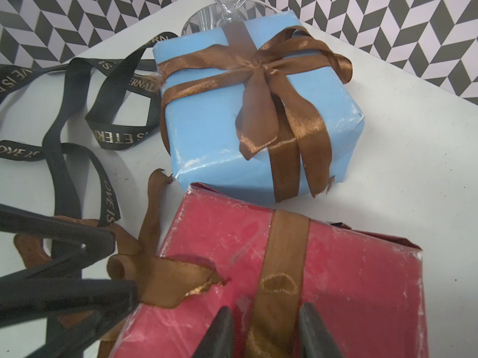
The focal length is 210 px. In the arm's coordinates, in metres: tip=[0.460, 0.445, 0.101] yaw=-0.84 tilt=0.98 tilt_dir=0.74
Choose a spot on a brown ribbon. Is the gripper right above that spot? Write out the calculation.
Brown ribbon: at (278, 122)
Where the gripper would land: (260, 317)
Offset right in the image: about 0.014 m
Offset up in the image: about 0.111 m
Image right, in the arm's axes = (cos(yaw), sin(yaw)) = (cos(-0.84), sin(-0.84)) = (0.667, -0.745)
Image up, in the arm's axes = (-sin(yaw), cos(yaw)) = (0.745, 0.667)
Move = offset right * image right + offset up * image up = 0.014 * (0.667, -0.745) + 0.111 * (0.745, 0.667) = (0.092, 0.064) m
Goal = tip + move = (0.460, 0.445) + (0.092, 0.064) = (0.552, 0.509) m
Length of the move = sqrt(0.092^2 + 0.064^2) = 0.112 m
Lined up (within 0.02 m)? 0.112 >= 0.02, so no
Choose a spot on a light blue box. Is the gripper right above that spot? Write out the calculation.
Light blue box: at (208, 160)
Where the gripper would land: (260, 317)
Offset right in the image: about -0.033 m
Offset up in the image: about 0.086 m
Image right, in the arm's axes = (cos(yaw), sin(yaw)) = (cos(-0.84), sin(-0.84)) = (0.667, -0.745)
Image up, in the arm's axes = (-sin(yaw), cos(yaw)) = (0.745, 0.667)
Move = offset right * image right + offset up * image up = -0.033 * (0.667, -0.745) + 0.086 * (0.745, 0.667) = (0.042, 0.082) m
Goal = tip + move = (0.460, 0.445) + (0.042, 0.082) = (0.502, 0.527) m
Length of the move = sqrt(0.042^2 + 0.082^2) = 0.092 m
Lined up (within 0.02 m)? 0.092 >= 0.02, so no
